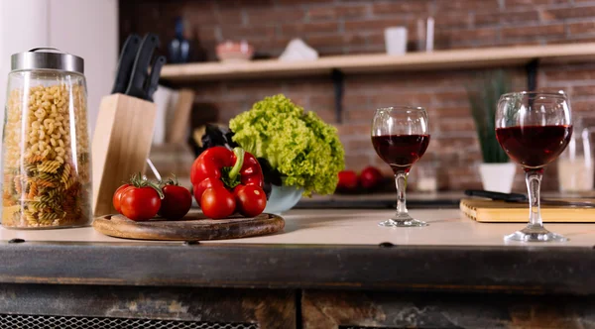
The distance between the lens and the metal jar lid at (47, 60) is 116.8 centimeters.
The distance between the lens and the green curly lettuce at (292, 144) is 128.6 centimeters.
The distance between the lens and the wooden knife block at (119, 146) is 134.4 centimeters.
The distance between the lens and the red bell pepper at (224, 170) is 118.8 centimeters.
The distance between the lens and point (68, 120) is 117.5 centimeters.
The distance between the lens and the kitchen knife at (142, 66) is 137.5 centimeters.
